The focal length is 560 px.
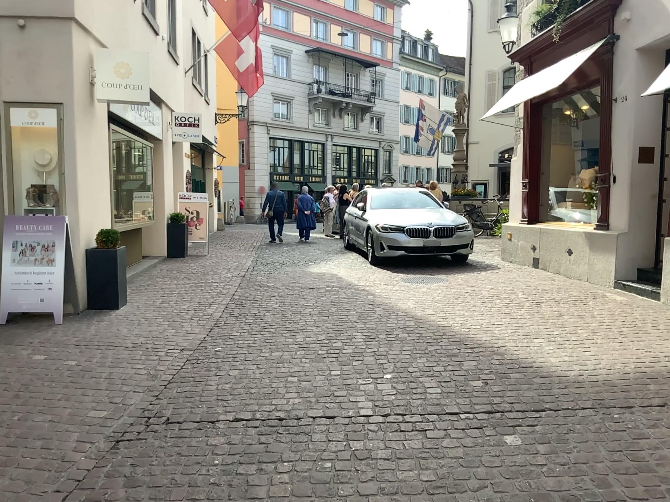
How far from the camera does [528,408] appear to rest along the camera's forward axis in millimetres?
3293

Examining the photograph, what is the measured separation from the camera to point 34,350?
15.6ft

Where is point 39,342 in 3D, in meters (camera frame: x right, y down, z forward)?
(-2.59, 0.81, 4.98)

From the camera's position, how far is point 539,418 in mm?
3145

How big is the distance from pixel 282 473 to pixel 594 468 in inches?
57.4

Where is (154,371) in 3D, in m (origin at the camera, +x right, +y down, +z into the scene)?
(-1.35, 0.93, 4.32)

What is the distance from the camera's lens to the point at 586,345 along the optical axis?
4.44 metres

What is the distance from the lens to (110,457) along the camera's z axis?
2.93 metres

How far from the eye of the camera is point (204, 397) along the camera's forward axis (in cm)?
375

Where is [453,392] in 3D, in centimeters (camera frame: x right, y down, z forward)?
(80, 91, 362)

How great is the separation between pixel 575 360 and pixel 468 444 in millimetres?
1620

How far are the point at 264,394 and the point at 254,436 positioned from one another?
2.06 ft

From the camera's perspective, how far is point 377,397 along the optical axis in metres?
3.60

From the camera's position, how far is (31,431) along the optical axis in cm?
321

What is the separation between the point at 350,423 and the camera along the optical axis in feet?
10.6
